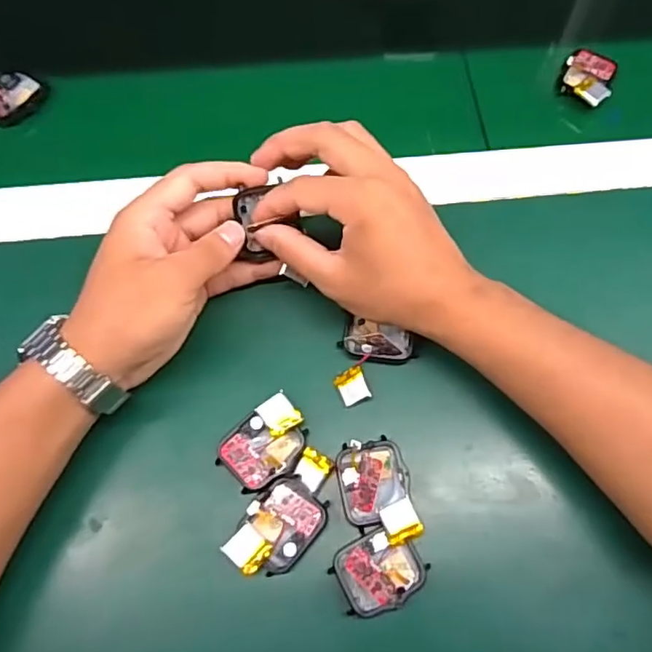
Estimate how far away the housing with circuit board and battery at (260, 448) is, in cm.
32.6
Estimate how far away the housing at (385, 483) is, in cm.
31.5
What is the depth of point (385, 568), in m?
0.298
